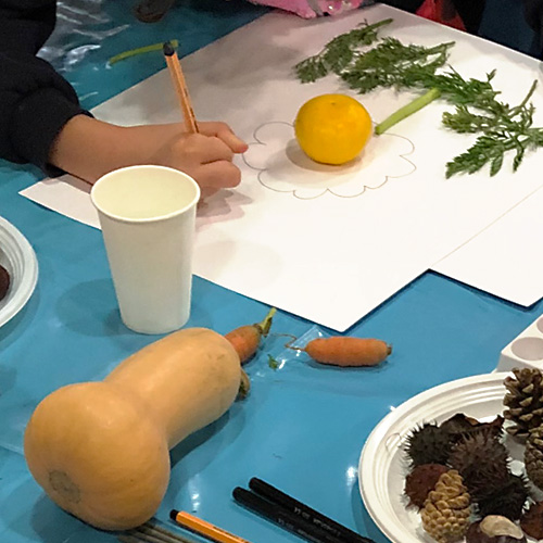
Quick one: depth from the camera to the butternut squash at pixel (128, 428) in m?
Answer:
1.028
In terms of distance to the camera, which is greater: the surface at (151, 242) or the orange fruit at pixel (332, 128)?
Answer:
orange fruit at pixel (332, 128)
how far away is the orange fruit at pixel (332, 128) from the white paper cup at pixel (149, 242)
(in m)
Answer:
0.347
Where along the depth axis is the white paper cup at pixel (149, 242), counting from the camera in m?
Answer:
1.169
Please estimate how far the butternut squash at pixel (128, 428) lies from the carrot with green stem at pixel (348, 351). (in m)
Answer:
0.245
